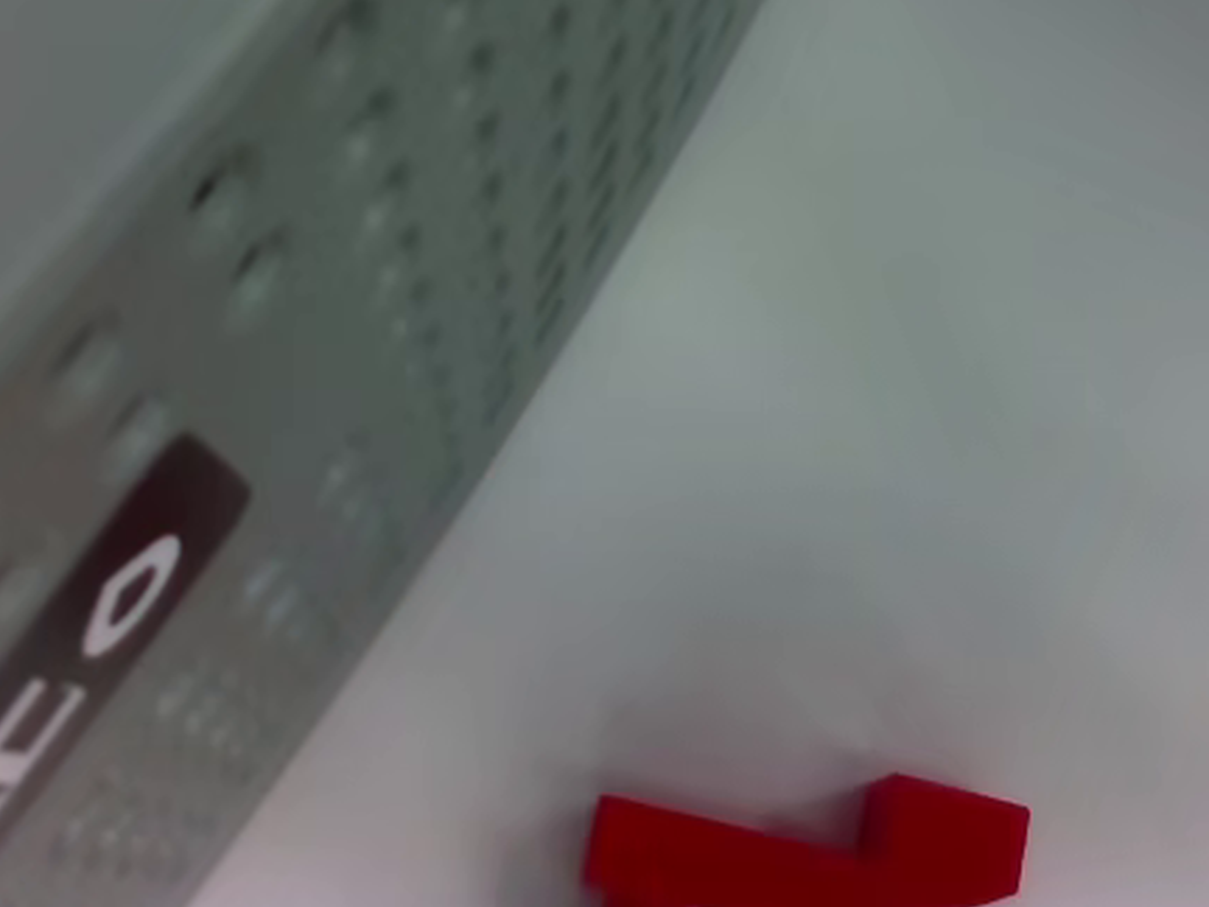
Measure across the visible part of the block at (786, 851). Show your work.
Real span ≈ 4.8 cm
Edges: (586, 851), (1025, 851)
Span in pixels = 1025 − 586 = 439 px
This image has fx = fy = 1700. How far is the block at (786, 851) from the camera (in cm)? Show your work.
Depth = focal length × real span / span in pixels = 1700 × 4.8 / 439 = 18.6 cm
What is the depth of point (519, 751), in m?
0.200
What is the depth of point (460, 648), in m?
0.203
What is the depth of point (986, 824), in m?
0.190
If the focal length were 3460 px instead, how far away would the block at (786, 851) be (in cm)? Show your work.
Depth = focal length × real span / span in pixels = 3460 × 4.8 / 439 = 37.8 cm
